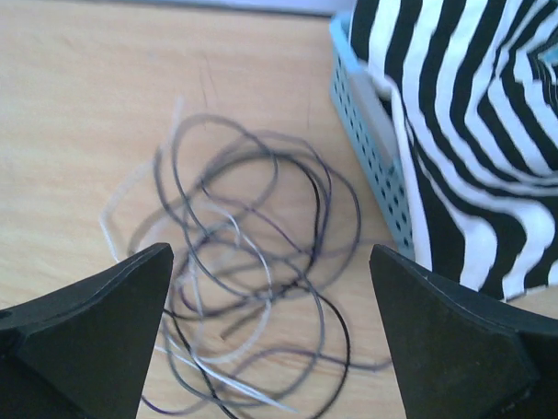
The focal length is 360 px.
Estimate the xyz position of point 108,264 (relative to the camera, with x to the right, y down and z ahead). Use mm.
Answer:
(-136, 44, 287)

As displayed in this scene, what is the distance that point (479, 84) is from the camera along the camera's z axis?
0.340 metres

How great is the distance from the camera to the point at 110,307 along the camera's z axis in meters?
0.093

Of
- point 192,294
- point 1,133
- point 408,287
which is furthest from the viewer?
point 1,133

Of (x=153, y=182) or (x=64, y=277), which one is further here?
(x=153, y=182)

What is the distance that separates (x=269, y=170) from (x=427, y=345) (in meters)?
0.247

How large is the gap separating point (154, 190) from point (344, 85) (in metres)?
0.191

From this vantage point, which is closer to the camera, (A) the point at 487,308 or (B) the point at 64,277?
(A) the point at 487,308

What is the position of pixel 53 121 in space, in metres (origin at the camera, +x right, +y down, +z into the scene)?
(-0.217, -0.085, 0.346)

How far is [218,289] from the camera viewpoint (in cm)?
28.0

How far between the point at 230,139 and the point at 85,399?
11.10 inches

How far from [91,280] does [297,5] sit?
444 mm

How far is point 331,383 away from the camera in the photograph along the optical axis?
9.94 inches

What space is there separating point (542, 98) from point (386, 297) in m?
0.351

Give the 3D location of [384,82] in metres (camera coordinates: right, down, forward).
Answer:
(0.078, -0.094, 0.266)

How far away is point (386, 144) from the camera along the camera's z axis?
9.58 inches

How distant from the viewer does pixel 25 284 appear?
0.278m

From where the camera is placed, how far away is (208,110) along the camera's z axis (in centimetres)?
35.5

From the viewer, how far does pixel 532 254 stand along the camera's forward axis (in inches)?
9.03

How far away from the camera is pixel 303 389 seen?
9.87 inches

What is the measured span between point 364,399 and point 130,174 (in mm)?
263

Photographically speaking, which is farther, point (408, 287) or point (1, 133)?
point (1, 133)

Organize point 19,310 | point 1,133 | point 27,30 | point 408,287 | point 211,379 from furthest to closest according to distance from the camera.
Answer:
1. point 27,30
2. point 1,133
3. point 211,379
4. point 408,287
5. point 19,310
